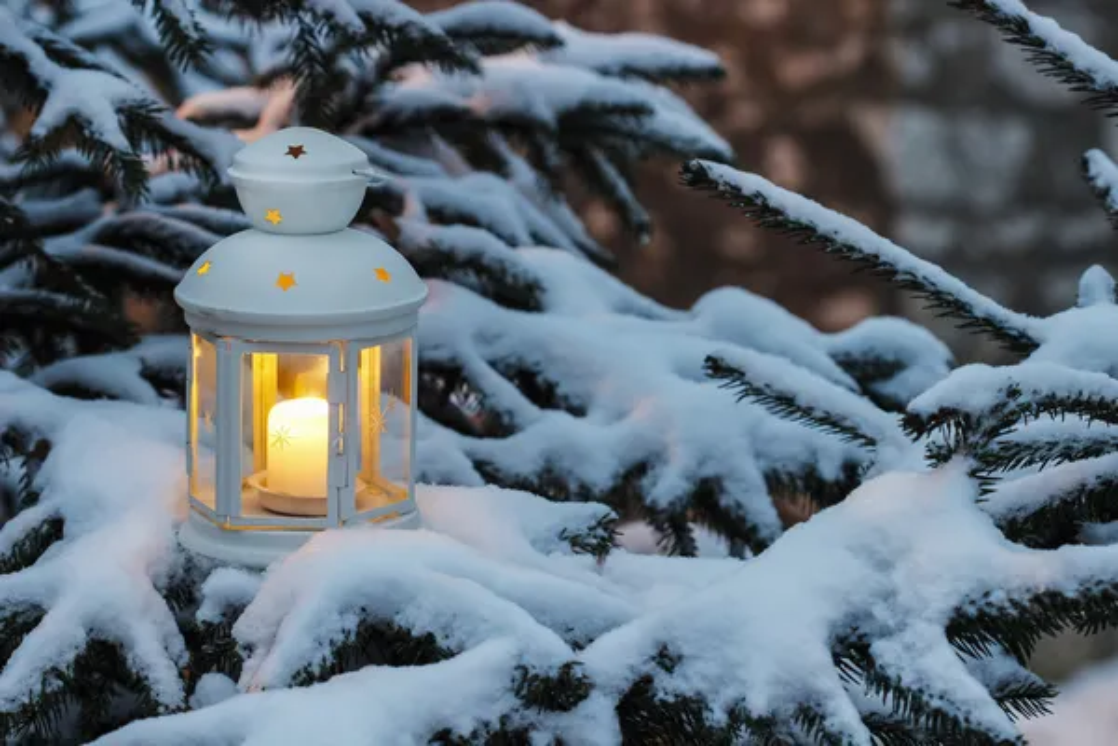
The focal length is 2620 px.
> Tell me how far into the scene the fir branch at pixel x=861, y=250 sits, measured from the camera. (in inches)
~50.5 in.
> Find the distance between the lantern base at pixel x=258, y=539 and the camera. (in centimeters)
~137.0 cm.
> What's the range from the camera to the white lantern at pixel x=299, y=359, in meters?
~1.429 m.
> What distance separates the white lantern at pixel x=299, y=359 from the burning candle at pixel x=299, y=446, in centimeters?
~5.3 cm.
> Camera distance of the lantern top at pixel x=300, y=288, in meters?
~1.352 m.
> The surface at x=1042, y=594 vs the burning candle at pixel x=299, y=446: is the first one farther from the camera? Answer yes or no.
No.
